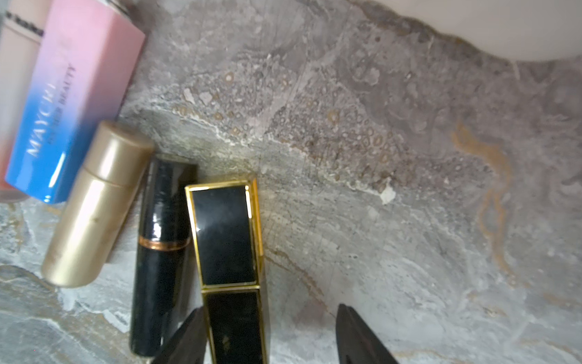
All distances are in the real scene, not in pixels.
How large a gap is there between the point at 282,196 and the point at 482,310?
107 millimetres

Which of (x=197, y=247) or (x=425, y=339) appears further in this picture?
(x=425, y=339)

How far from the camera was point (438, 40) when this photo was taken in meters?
0.097

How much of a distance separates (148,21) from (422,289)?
0.161 meters

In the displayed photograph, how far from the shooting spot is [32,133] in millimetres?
77

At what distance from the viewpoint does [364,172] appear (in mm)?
103

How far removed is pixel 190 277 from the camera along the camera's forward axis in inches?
4.20

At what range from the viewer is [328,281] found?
4.30 inches

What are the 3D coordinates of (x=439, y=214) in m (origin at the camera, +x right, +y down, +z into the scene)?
(0.065, 0.014, 0.107)

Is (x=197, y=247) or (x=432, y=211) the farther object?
(x=432, y=211)

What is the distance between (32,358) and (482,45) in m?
0.253

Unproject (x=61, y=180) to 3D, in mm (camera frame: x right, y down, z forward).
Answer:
(-87, -1, 82)

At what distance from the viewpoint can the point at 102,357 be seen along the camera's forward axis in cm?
11.2

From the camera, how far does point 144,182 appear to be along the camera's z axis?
98mm

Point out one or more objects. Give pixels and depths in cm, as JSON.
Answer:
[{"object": "round black lipstick", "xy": [163, 250], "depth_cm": 8.7}, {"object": "gold tube", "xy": [97, 204], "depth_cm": 8.4}, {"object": "square black-and-gold lipstick", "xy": [226, 236], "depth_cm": 8.2}, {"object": "pink-and-blue tube", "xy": [74, 92], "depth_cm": 7.6}]

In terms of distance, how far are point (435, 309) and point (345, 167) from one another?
7.8cm

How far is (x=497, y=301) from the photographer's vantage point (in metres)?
0.114
